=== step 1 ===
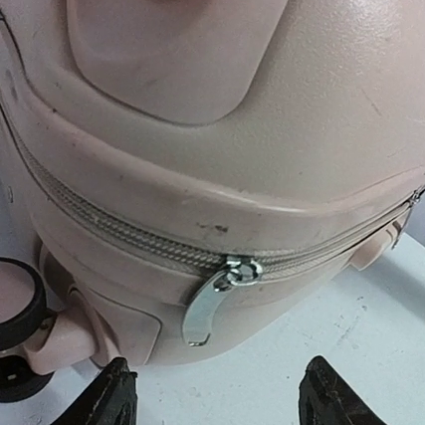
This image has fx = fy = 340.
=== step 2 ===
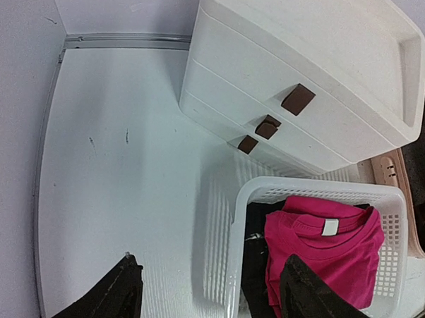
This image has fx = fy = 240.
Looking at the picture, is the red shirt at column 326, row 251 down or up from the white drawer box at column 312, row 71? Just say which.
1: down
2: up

1

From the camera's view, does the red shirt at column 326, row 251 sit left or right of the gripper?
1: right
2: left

1

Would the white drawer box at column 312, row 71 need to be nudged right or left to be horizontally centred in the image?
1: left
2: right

1

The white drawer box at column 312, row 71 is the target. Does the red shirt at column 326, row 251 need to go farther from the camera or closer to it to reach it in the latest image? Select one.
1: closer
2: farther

1

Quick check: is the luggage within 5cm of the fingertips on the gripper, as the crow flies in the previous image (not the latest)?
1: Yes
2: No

2

